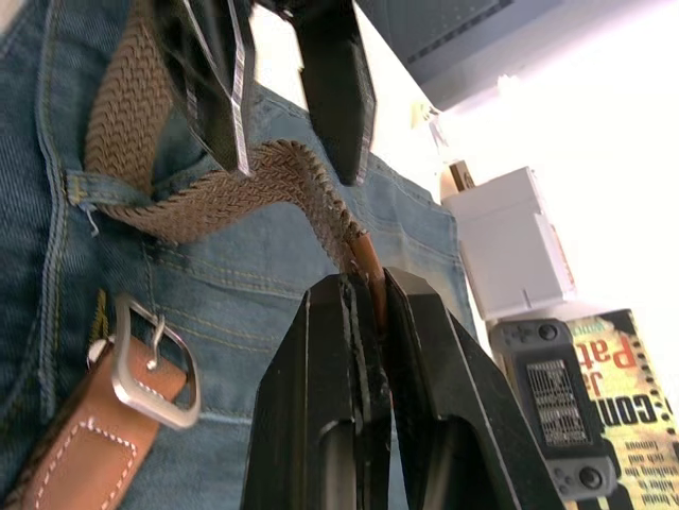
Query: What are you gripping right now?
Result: My lower jaws are closed on the brown leather tip of a woven belt.
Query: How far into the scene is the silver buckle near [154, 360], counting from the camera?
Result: Around 142 mm.
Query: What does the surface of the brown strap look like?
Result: It has a braided, woven texture.
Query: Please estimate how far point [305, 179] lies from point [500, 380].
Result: About 80 mm.
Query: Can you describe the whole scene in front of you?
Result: A pair of blue jeans lies on a white surface, with a brown braided belt threaded through a loop and its metal buckle resting on the denim. Black gripper jaws reach in from the top and bottom of the view. Off to the right are a white box, a dark grey handheld device with a screen, and a yellow printed item with red and black lettering.
